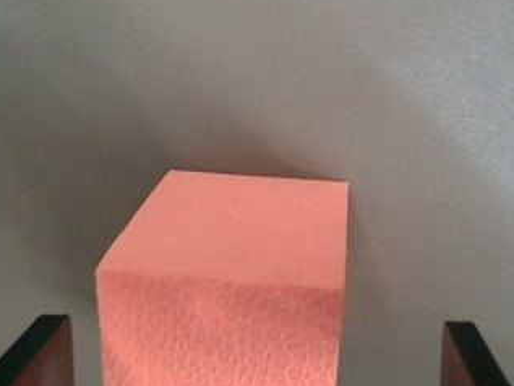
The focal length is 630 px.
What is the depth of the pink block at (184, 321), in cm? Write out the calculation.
Actual size ≈ 5.8 cm
Opposite edges: (100, 316), (339, 333)
Apparent size = √((339 - 100)² + (333 - 316)²) = 240 px
Distance from the camera = focal length × actual size / apparent size = 630 × 5.8 / 240 = 15.2 cm
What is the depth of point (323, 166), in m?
0.209
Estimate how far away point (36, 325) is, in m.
0.141
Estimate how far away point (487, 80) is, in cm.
19.8
